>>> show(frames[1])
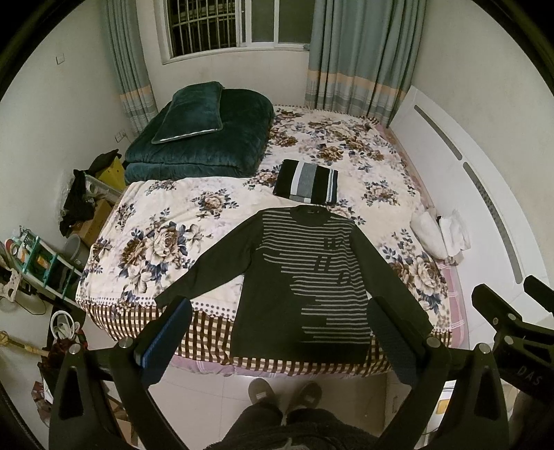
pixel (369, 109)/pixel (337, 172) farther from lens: Pixel (369, 109)
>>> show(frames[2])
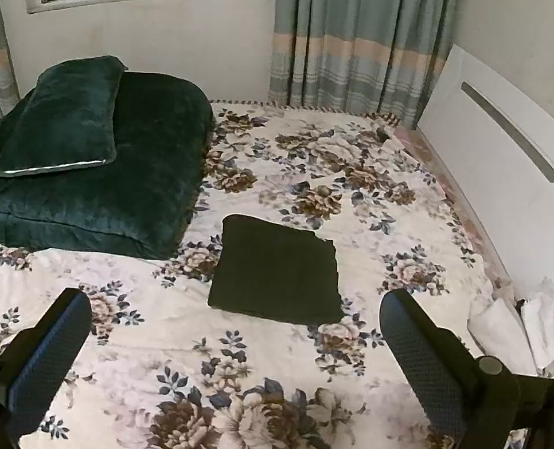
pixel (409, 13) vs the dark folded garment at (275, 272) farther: Pixel (409, 13)
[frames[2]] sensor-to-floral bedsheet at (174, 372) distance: 67.5 centimeters
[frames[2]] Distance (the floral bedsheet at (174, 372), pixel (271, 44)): 147.4 centimeters
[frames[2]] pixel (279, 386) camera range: 69.0 centimeters
